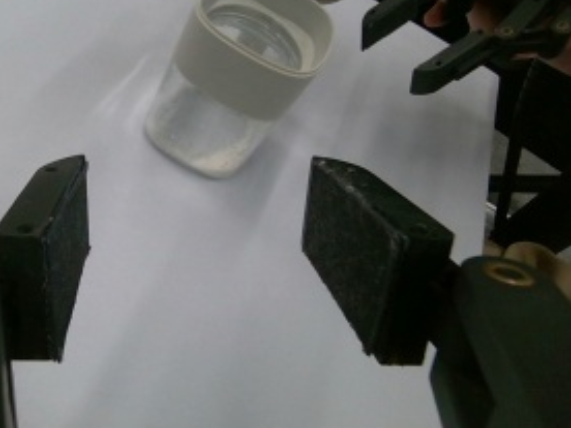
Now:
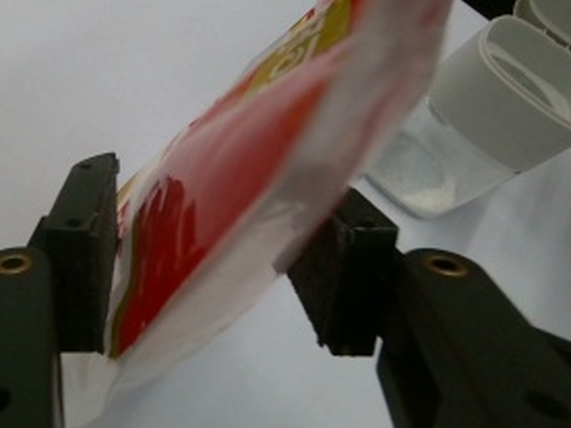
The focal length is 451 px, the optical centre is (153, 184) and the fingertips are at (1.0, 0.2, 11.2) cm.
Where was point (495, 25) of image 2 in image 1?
out of view
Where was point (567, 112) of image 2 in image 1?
[311, 48]
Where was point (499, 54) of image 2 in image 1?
[244, 3]
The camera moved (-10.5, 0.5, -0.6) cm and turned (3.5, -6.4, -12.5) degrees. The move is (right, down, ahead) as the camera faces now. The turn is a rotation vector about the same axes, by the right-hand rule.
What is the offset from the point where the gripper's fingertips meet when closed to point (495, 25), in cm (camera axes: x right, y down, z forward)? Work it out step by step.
In image 1: out of view, so can't triangulate
Depth by eye ≈ 25.6 cm
Right of the camera ≈ 19.7 cm
Down from the camera ≈ -9.1 cm
From the fingertips = (right, down, depth) − fingertips = (19.7, -9.1, 25.6) − (1.0, 0.2, 11.2) = (18.7, -9.3, 14.4) cm
Is that point where the fingertips would close? no
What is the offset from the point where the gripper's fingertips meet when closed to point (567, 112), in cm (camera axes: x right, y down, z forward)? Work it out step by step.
In image 1: (311, 48)
Lens distortion: small
Corrected for the turn = (311, 48) rotated by (-3.5, 6.4, 12.5) degrees = (391, 115)
Disparity in x = 391 − 567 = -176 px
Pixels from centre = 391 − 153 = 238 px
Depth = (focal length × move right − pixels from centre × move ahead) / disparity = (451 × (-10.5) − 238 × (-0.6)) / (-176) = (-4735.5 − (-142.8)) / (-176) = -4592.7 / (-176) = 26.1 cm
Right of the camera ≈ 24.3 cm
Down from the camera ≈ -4.2 cm
From the fingertips = (right, down, depth) − fingertips = (24.3, -4.2, 26.1) − (1.0, 0.2, 11.2) = (23.3, -4.4, 14.9) cm
Is that point where the fingertips would close? no
